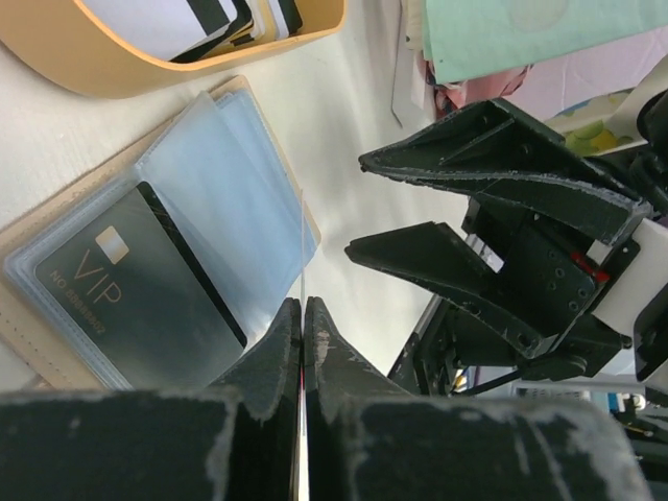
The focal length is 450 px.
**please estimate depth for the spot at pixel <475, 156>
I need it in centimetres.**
23.0

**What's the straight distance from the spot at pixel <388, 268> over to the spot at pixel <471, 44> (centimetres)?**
17.9

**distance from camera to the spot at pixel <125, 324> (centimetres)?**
14.8

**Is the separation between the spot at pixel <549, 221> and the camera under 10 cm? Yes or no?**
no

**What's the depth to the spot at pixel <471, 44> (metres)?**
0.323

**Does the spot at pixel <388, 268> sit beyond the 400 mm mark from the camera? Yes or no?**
no

